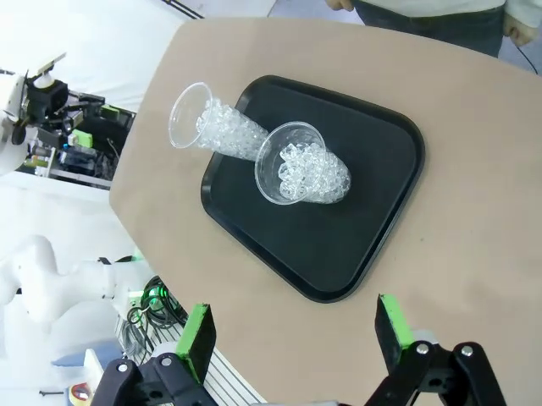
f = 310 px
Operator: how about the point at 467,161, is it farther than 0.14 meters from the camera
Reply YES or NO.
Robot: YES
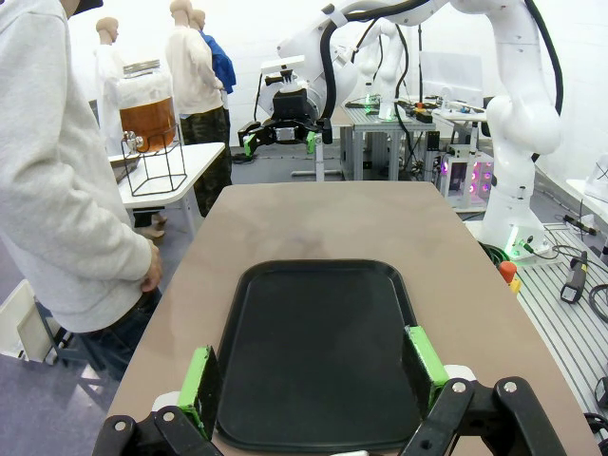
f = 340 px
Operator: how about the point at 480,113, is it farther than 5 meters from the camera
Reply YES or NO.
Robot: NO
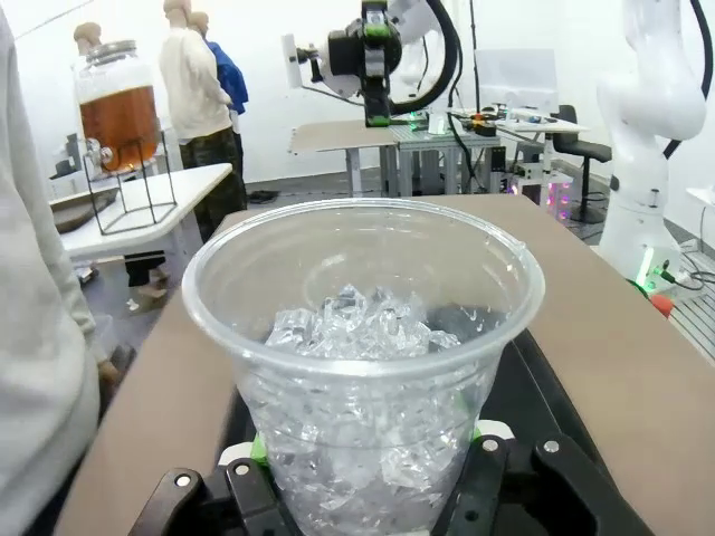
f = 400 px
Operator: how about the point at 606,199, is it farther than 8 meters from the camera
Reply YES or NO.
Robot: NO
